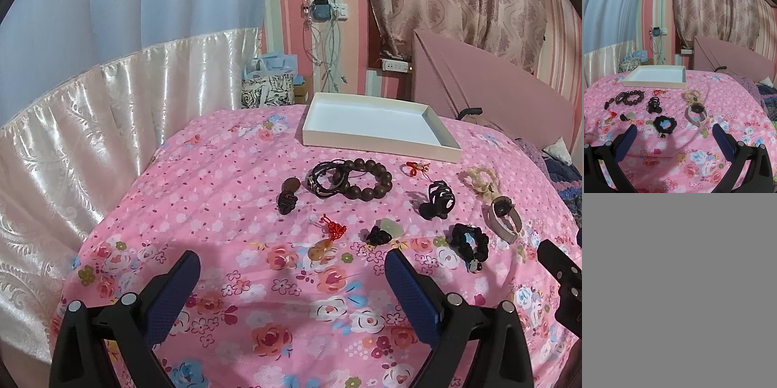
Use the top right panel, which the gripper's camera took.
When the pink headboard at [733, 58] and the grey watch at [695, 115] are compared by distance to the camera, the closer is the grey watch.
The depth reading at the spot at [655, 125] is 245 mm.
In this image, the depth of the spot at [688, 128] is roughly 248 mm.
